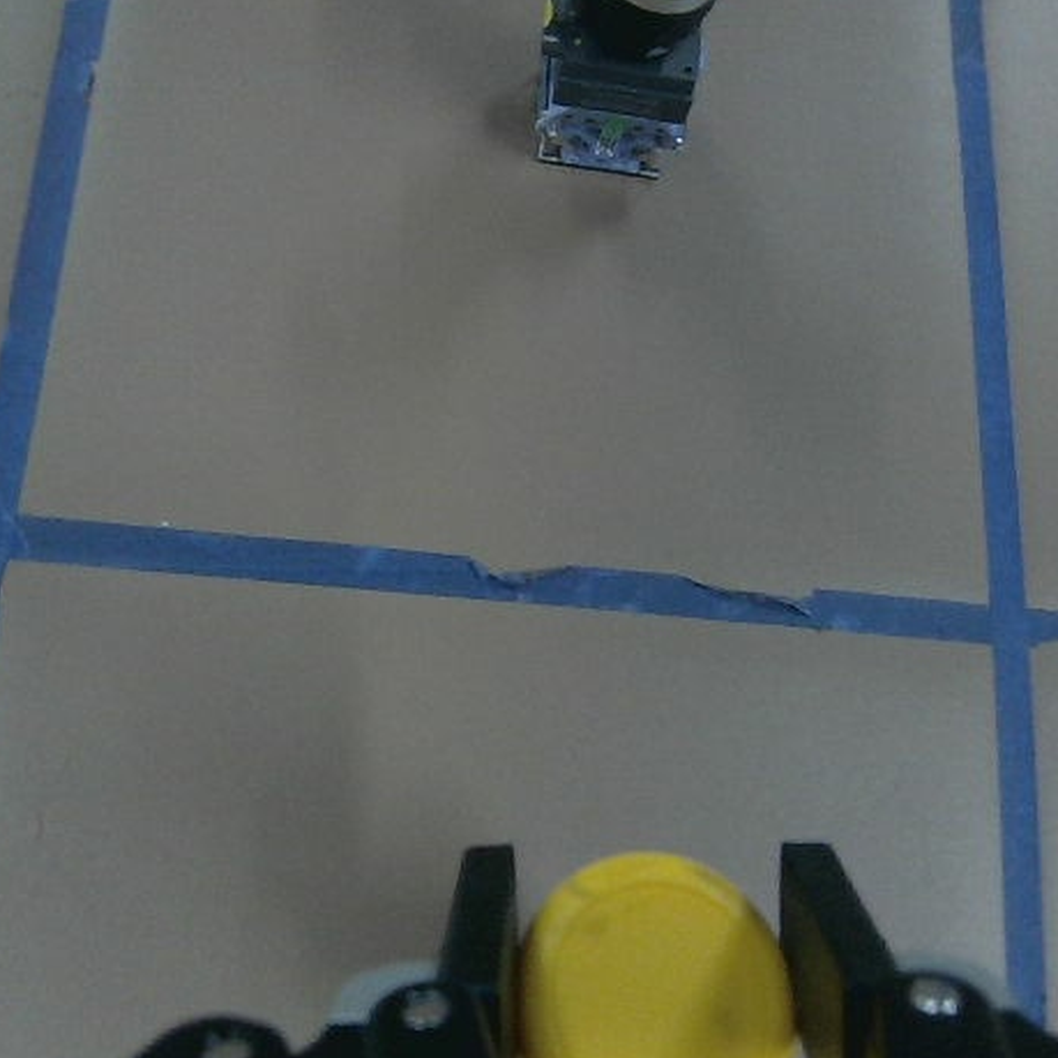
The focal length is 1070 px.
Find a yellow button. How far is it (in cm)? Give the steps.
Pixel: (651, 964)
Edge pixels: (524, 965), (782, 965)
Span in the image = 782 − 524 = 258 px
Physical span ≈ 3.5 cm
Depth = focal length × physical span ÷ span in the image = 1070 × 3.5 ÷ 258 = 14.5 cm
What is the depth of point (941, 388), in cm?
27.9
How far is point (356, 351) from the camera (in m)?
0.255
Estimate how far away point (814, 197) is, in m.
0.285
